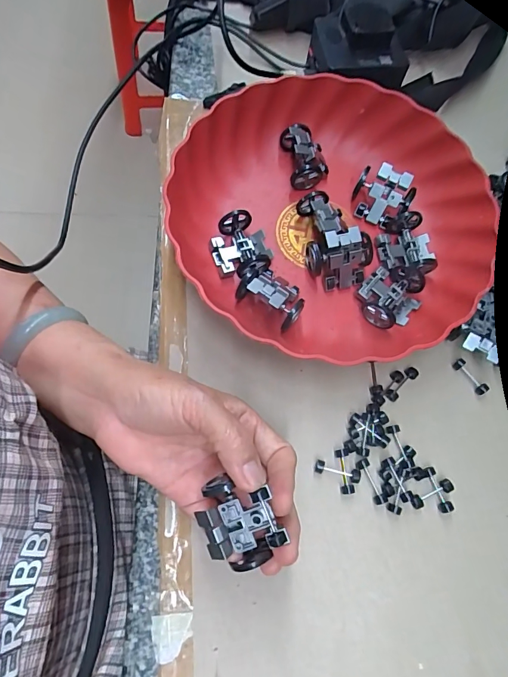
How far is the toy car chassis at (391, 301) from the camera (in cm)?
30.9
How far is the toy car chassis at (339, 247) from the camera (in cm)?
31.6
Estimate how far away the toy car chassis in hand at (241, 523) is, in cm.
22.1
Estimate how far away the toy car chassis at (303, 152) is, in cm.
34.1
